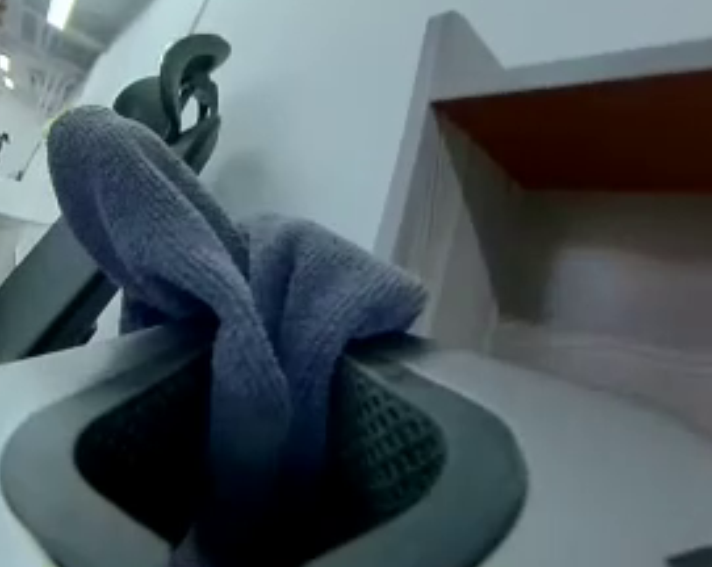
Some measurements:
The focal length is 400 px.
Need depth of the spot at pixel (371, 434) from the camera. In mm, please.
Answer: That's 91 mm.
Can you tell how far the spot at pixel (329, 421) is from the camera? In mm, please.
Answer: I'd say 104 mm.
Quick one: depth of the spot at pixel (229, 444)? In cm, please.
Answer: 9.7 cm from the camera.
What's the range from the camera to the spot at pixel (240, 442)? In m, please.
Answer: It's 0.097 m away.
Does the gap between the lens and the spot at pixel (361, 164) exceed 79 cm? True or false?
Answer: false
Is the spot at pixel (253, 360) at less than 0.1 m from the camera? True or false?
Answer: true
